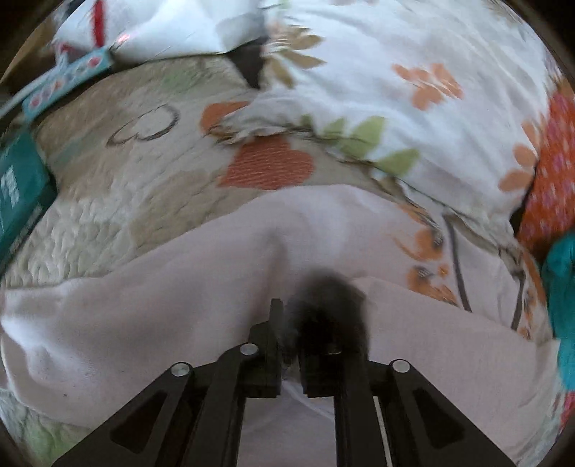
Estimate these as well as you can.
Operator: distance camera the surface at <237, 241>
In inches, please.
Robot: 5.6
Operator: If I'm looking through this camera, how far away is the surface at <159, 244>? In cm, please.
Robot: 15.4
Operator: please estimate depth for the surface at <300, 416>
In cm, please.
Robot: 10.3
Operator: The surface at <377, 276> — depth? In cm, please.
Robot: 15.6
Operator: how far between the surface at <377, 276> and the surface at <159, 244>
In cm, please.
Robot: 17.0
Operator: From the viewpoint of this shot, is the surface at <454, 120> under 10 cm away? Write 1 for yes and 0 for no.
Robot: 0
